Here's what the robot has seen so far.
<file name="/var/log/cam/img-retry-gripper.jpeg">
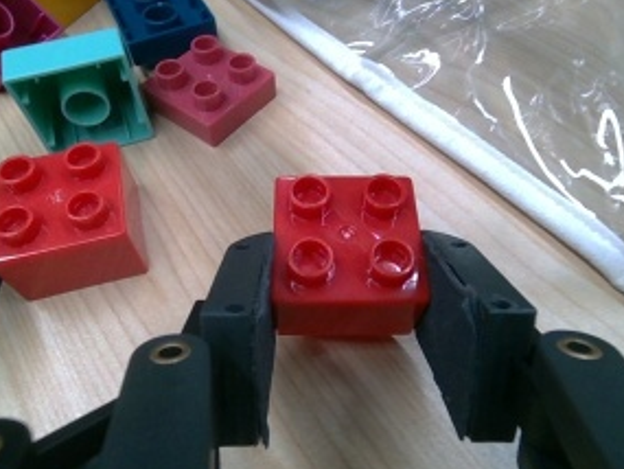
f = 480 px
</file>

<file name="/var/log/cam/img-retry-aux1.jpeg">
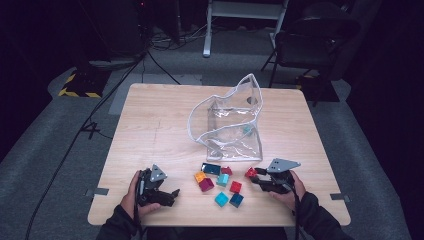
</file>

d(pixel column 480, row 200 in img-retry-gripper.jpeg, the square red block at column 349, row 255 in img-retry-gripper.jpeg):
7.0 cm
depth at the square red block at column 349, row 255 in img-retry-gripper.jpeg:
8.7 cm
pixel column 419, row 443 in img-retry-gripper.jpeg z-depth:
10.4 cm
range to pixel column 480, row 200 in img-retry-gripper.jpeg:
14.1 cm
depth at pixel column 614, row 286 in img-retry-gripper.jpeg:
12.5 cm
